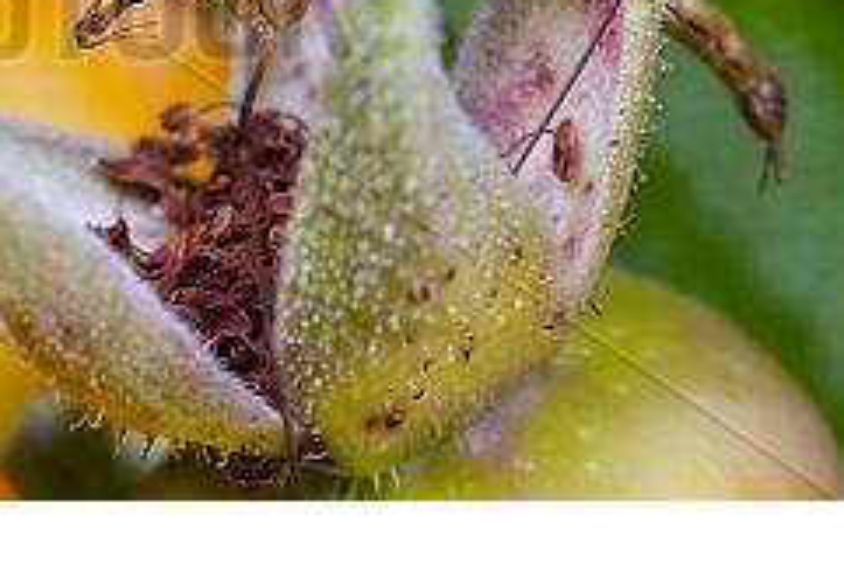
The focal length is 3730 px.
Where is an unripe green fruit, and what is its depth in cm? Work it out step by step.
Position in the image: (642, 415)
Edge pixels: (400, 471), (810, 401)
Size in pixels = sqrt((810 - 400)^2 + (471 - 401)^2) = 416 px
Real size ≈ 1.1 cm
Depth = focal length * real size / size in pixels = 3730 * 1.1 / 416 = 9.9 cm
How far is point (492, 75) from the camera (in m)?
0.096
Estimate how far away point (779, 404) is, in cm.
9.6
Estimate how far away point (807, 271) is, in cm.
11.4
